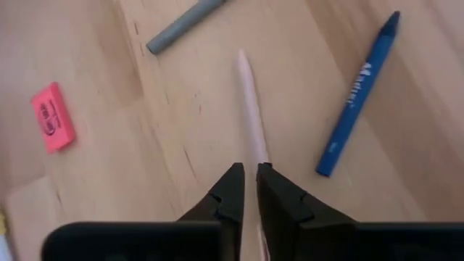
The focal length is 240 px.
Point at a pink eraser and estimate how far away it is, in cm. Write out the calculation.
Location: (53, 117)
Edge pixels: (38, 122), (67, 112)
Size in pixels = √((67 − 38)² + (122 − 112)²) = 31 px
True size ≈ 2.2 cm
Depth = focal length × true size / size in pixels = 240 × 2.2 / 31 = 17.0 cm
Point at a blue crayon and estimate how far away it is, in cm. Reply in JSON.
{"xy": [357, 98], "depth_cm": 11.4}
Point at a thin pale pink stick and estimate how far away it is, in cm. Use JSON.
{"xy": [250, 102], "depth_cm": 13.3}
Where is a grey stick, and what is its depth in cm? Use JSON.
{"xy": [183, 27], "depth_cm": 14.5}
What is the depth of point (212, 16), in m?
0.144
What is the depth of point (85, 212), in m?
0.156
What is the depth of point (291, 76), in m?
0.129
